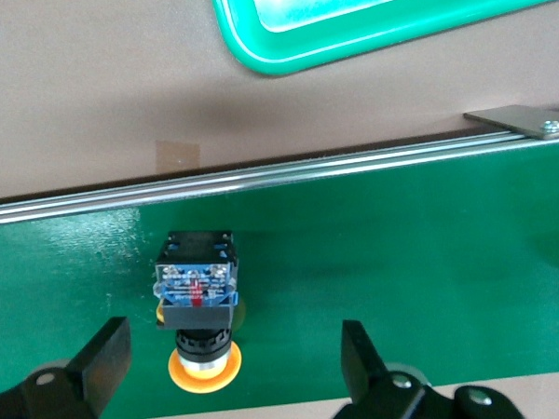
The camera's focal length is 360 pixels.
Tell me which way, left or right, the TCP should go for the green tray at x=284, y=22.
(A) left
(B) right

B

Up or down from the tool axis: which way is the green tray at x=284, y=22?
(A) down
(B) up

B

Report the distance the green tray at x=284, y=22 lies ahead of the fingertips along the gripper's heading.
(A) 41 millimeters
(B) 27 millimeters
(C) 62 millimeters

C

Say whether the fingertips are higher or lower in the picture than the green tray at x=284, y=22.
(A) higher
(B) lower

B

